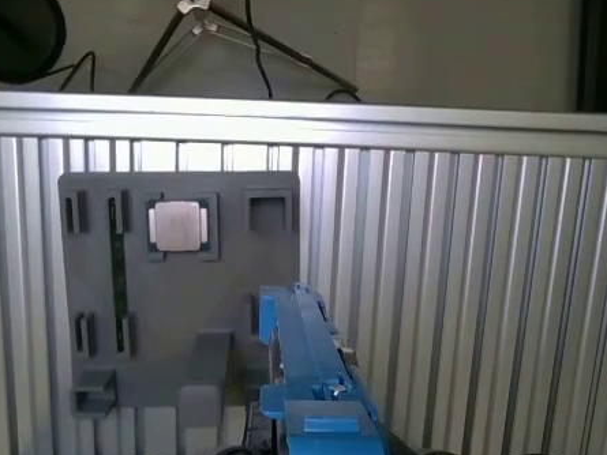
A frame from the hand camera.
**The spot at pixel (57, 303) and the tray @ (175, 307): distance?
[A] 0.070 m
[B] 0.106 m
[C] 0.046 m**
[B] 0.106 m

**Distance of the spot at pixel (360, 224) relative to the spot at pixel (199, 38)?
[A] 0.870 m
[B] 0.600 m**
[A] 0.870 m

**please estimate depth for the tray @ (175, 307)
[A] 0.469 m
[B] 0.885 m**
[A] 0.469 m

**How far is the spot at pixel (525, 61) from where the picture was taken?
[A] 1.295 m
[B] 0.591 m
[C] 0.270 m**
[A] 1.295 m

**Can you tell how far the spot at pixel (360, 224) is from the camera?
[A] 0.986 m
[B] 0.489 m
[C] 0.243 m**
[B] 0.489 m

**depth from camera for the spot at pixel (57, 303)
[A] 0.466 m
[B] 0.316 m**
[A] 0.466 m

